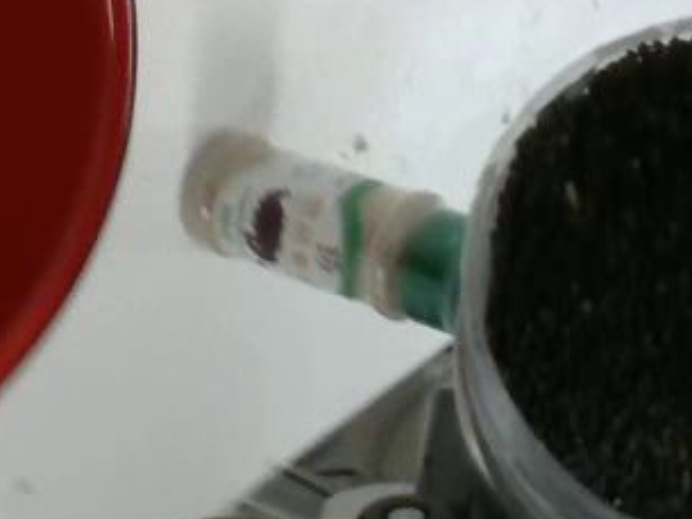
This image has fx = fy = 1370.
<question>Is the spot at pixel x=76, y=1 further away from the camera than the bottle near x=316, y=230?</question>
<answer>No</answer>
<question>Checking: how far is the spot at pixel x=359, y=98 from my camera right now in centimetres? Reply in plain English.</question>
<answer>The depth is 47.4 cm.</answer>
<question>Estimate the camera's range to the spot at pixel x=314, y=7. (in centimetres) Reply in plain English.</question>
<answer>Close to 44.4 cm.</answer>
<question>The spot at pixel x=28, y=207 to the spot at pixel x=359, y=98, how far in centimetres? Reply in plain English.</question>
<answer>The distance is about 18.8 cm.</answer>
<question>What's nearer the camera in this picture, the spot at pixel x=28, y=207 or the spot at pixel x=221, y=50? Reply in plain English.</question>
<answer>It looks like the spot at pixel x=28, y=207 is nearer.</answer>
